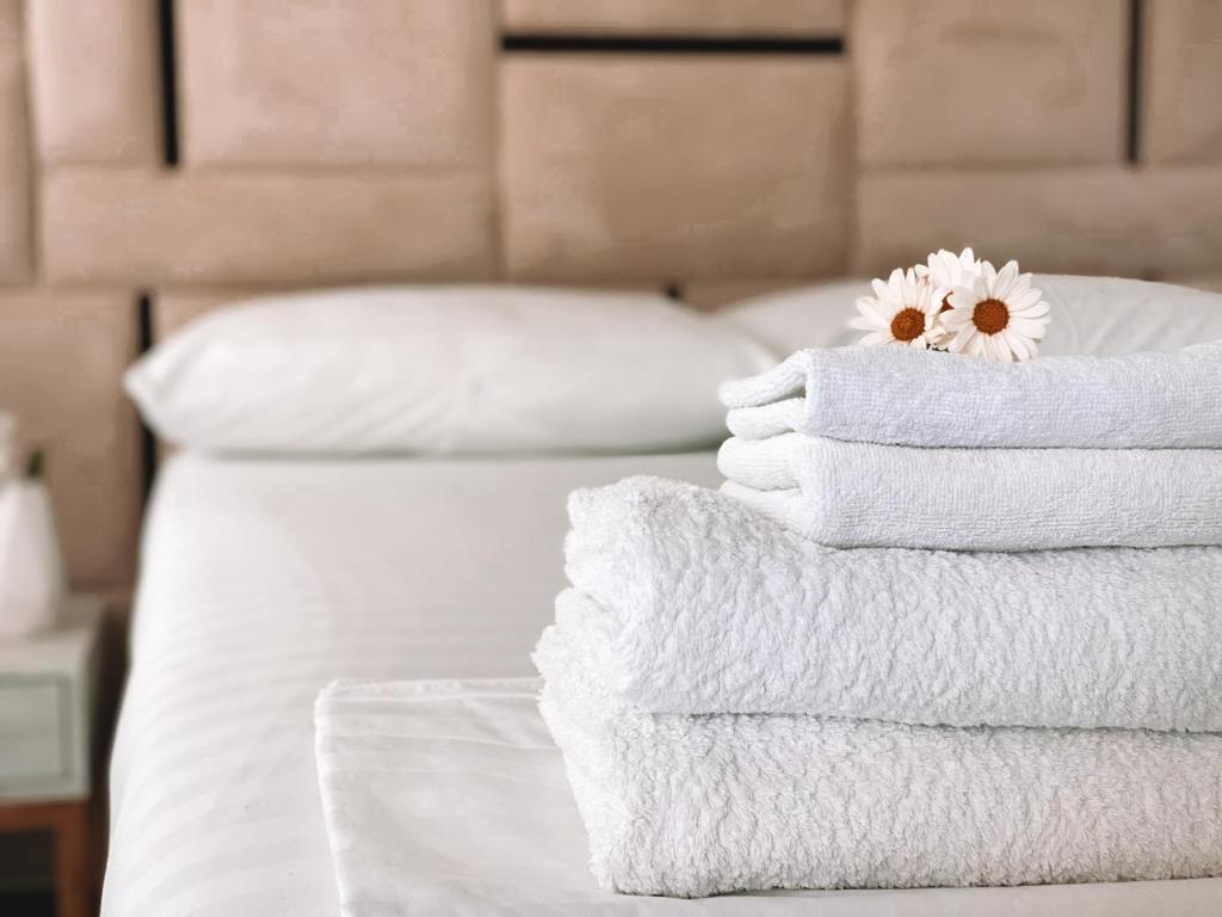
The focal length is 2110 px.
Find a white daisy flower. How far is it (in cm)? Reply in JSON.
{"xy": [997, 314], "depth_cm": 119.4}
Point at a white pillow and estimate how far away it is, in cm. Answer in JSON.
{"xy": [443, 374], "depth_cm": 185.3}
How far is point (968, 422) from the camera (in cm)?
113.3
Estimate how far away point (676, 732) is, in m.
1.11
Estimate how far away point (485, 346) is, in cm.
186.6
